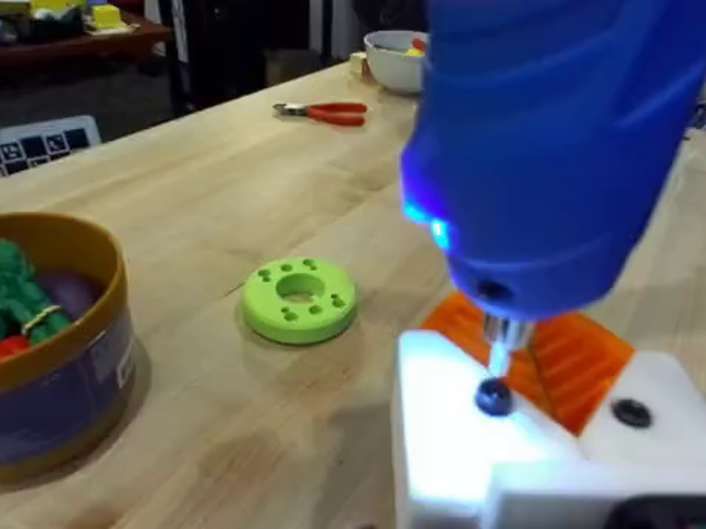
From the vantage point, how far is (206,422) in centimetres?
33.8

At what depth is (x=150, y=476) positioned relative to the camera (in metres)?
0.306

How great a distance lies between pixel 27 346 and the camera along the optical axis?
30.1cm

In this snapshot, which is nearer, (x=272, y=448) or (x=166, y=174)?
(x=272, y=448)

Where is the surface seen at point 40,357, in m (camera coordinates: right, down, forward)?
(-0.144, 0.043, 0.252)

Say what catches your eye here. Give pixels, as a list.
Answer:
- screw [493,397]

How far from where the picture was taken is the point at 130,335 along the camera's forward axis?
1.053 ft

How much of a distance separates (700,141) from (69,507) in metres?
0.885

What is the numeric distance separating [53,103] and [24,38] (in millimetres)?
2088

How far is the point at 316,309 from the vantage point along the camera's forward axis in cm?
40.3

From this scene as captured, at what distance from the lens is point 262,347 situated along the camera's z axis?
15.44 inches

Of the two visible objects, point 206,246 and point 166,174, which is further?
point 166,174

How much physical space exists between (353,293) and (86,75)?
3826mm

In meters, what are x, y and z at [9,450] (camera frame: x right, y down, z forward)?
(-0.170, 0.093, 0.272)

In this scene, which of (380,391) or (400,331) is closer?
(380,391)

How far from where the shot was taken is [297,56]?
2.312 metres

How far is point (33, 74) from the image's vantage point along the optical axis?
344.9 centimetres

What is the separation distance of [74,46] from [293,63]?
1063 millimetres
